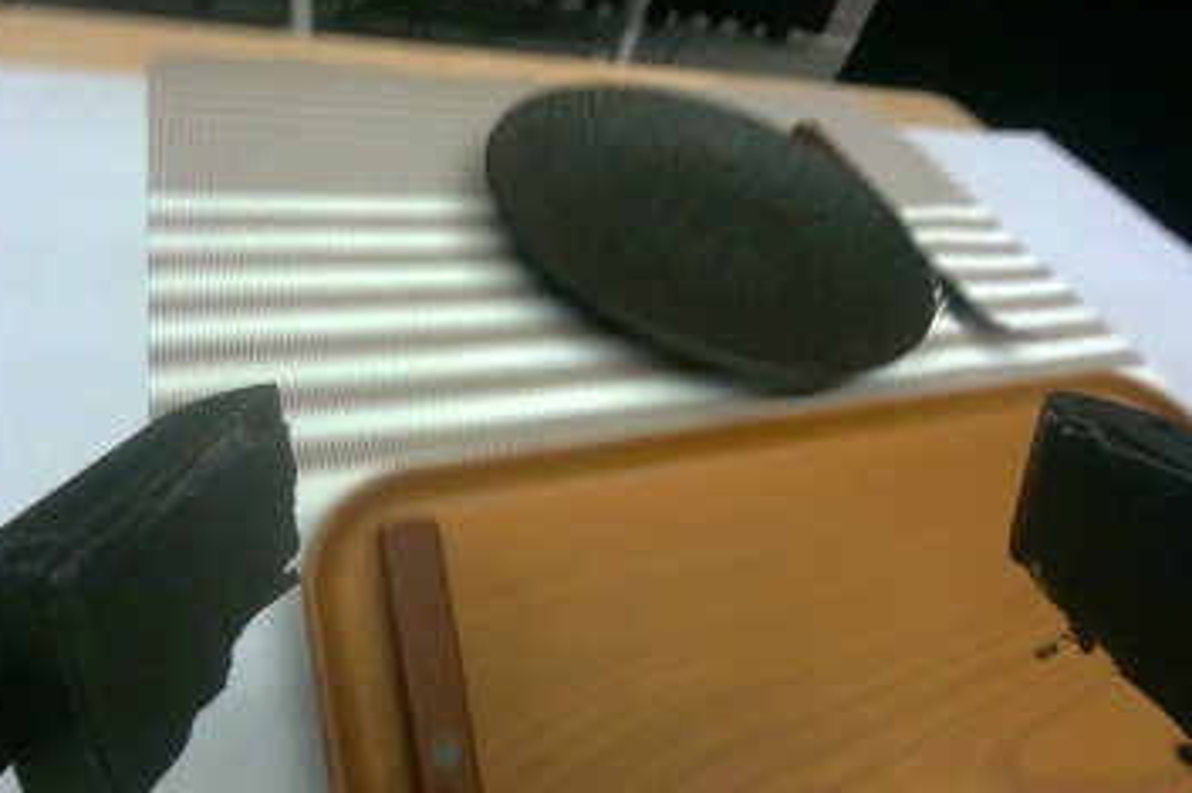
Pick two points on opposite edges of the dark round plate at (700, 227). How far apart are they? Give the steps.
Physical size ≈ 20.0 cm
Opposite edges: (499, 128), (919, 337)
Size in the image = √((919 - 499)² + (337 - 128)²) = 469 px
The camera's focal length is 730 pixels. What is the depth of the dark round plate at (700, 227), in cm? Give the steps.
Distance = focal length · physical size / size in the image = 730 · 20.0 / 469 = 31.1 cm
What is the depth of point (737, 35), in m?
2.383
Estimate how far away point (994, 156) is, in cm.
52.2
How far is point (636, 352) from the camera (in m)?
0.281
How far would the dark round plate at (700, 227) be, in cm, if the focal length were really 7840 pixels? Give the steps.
Distance = focal length · physical size / size in the image = 7840 · 20.0 / 469 = 334.3 cm
